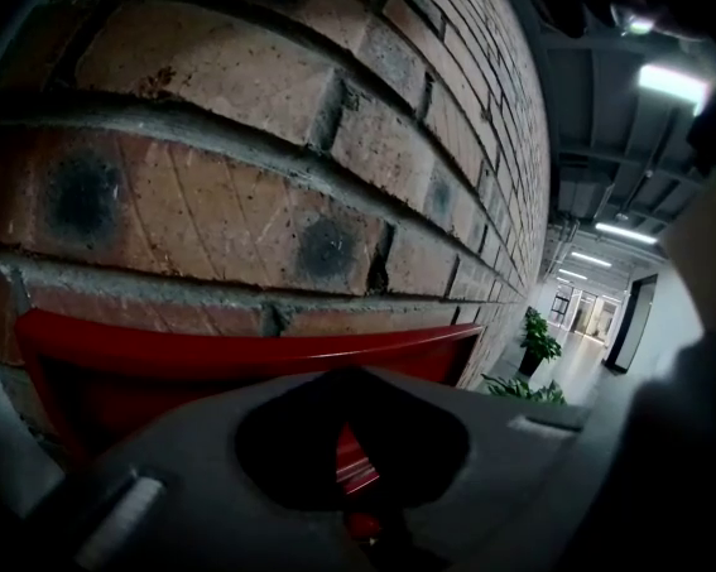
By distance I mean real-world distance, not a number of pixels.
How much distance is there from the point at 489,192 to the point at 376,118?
0.21m

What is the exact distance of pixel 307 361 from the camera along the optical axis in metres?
0.10

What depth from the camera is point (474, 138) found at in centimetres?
15.1

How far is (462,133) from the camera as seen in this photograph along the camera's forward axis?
0.14 meters

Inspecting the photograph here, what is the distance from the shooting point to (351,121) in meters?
0.08

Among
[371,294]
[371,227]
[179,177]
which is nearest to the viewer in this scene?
[179,177]

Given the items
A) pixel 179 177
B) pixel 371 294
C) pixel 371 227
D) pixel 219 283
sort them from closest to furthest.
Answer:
pixel 179 177 < pixel 219 283 < pixel 371 227 < pixel 371 294

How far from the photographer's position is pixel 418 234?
13.9 cm

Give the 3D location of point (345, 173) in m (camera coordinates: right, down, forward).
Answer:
(-0.006, -0.056, 0.086)

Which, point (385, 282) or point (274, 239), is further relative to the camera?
point (385, 282)

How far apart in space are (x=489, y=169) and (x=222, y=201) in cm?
28.3

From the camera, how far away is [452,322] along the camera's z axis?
0.26 m

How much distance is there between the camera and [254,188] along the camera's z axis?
64 millimetres

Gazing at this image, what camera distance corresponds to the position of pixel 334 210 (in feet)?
0.29

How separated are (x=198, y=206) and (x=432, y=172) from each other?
0.481 feet

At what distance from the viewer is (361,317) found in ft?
0.42

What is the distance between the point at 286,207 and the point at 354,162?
0.140 feet

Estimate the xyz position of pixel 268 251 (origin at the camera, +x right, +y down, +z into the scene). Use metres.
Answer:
(-0.039, -0.015, 0.076)

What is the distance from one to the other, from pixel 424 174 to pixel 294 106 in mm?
97

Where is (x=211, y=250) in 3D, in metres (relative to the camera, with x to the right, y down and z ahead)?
(-0.057, -0.013, 0.062)

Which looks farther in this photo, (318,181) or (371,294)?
(371,294)

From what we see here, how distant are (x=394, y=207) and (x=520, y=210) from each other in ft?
1.67

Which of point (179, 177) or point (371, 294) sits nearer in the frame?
point (179, 177)
